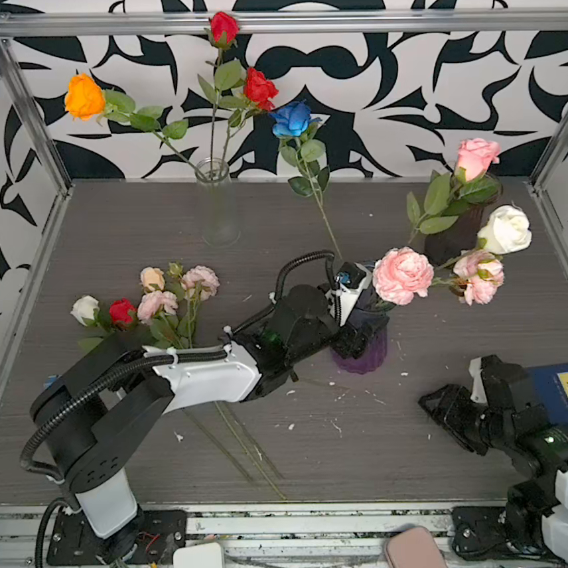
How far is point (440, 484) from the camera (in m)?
0.806
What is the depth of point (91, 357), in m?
0.498
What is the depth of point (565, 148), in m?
1.185
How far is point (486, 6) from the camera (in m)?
0.959
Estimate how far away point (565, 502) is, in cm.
58.9
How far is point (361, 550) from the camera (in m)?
0.744
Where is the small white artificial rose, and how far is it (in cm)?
(86, 309), 96.7 cm
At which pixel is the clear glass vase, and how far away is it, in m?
(220, 216), 1.112 m
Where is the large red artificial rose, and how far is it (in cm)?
(260, 92), 93.8 cm
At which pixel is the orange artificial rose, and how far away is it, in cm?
(87, 98), 77.4 cm
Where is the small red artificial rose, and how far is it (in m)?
(224, 28), 0.905 m
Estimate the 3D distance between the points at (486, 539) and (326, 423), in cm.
28.7
